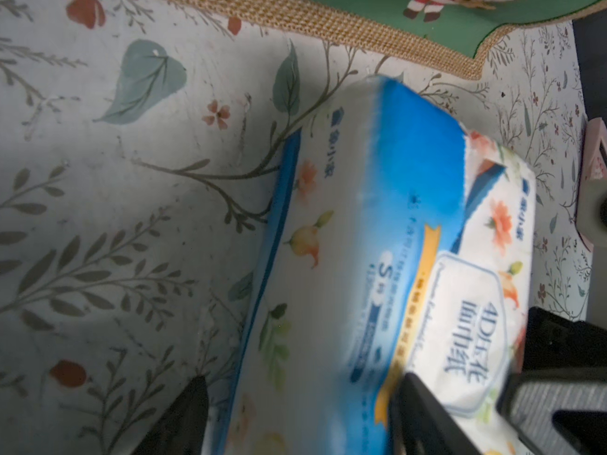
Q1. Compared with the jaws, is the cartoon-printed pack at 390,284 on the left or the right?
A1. right

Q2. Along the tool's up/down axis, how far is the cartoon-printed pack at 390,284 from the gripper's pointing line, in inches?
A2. up: 1.4

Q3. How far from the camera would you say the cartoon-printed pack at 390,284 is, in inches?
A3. 3.3

